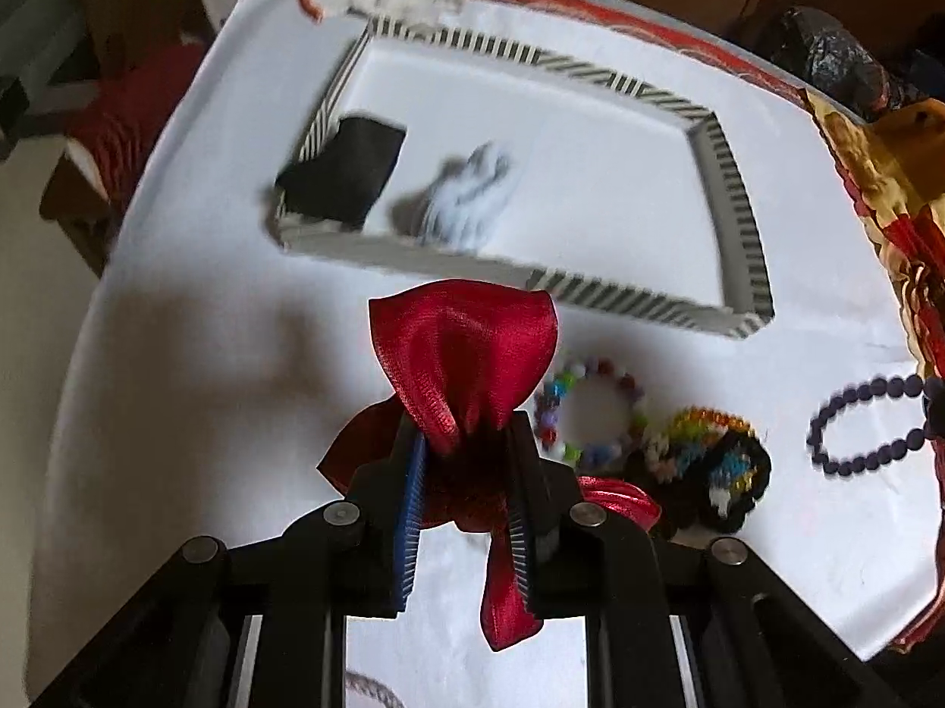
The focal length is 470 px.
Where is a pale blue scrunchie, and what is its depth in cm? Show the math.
Pixel: (464, 205)
Opposite edges: (435, 181), (500, 215)
Apparent span = sqrt((500 - 435)**2 + (215 - 181)**2) = 73 px
Real span ~ 4.1 cm
Depth = focal length * real span / apparent span = 470 * 4.1 / 73 = 26.4 cm
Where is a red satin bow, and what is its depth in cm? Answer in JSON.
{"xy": [464, 349], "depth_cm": 10.6}
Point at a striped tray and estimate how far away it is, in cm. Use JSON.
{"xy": [746, 274], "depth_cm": 31.0}
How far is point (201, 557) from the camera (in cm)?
6.2
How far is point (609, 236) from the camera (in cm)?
32.0
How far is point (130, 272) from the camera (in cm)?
24.2
